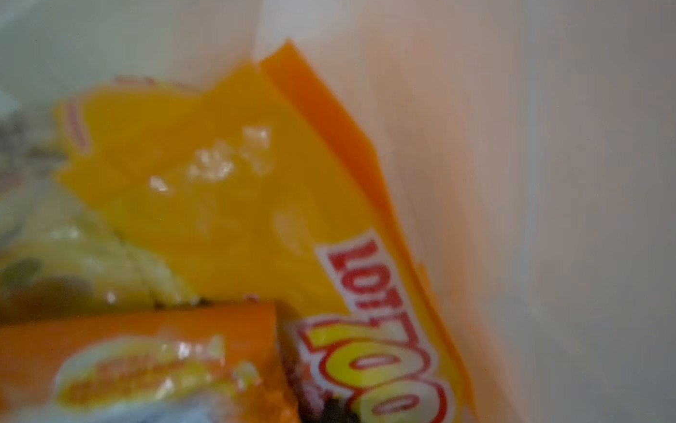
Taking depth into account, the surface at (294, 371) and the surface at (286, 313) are 1.7 cm apart.
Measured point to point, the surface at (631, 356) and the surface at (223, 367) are 15.6 cm apart.
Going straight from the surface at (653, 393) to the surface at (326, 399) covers 12.7 cm.
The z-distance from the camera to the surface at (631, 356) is 12.3 cm.
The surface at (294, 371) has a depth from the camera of 8.7 cm.
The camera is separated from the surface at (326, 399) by 8.8 cm.
